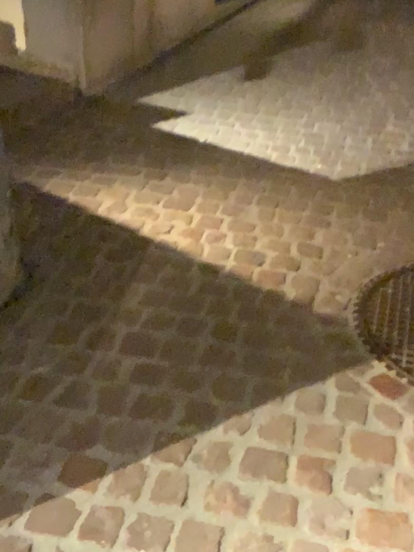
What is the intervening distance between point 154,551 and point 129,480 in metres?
0.19

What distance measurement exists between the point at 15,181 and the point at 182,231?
0.74 metres

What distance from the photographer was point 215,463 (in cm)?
172

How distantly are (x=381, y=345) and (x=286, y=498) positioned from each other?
1.99 feet

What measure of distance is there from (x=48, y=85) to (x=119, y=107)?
472 mm

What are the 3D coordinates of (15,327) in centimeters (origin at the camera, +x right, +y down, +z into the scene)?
(-52, 14, 212)

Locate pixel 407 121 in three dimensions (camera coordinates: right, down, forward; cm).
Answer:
(97, -75, 358)

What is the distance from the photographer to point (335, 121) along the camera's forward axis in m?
3.59

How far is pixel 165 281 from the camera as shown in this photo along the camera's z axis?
233 centimetres

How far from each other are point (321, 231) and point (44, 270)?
949 millimetres

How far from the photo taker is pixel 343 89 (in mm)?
3850

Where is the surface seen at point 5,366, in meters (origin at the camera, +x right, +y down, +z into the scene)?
(-0.52, 0.23, 1.99)

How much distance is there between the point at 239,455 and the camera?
5.69ft

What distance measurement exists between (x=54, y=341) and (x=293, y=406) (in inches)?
26.1

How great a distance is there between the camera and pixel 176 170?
120 inches

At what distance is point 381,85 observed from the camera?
3879 millimetres

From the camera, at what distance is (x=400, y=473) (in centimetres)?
168

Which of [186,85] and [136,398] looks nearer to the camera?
[136,398]

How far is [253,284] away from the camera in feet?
7.61
